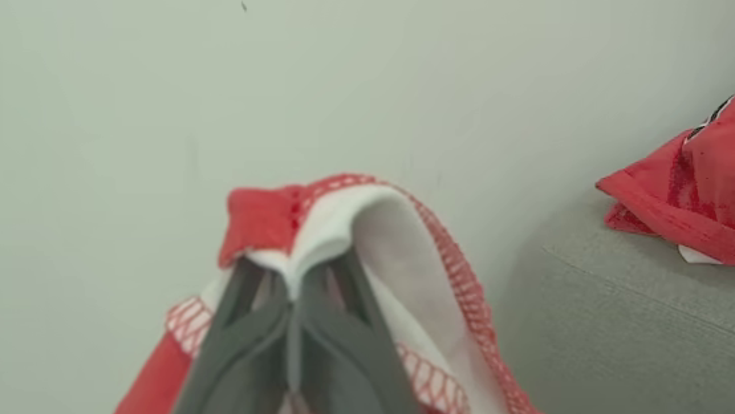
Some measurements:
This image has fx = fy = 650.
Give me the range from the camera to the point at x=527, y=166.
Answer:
Maybe 32.6 inches.
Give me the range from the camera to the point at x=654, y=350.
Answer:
Maybe 21.4 inches.
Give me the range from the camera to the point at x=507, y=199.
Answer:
Maybe 32.4 inches.
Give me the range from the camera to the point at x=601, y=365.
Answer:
Maybe 22.9 inches.
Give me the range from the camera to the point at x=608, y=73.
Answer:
Maybe 34.3 inches.
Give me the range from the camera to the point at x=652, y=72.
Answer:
Maybe 36.3 inches.
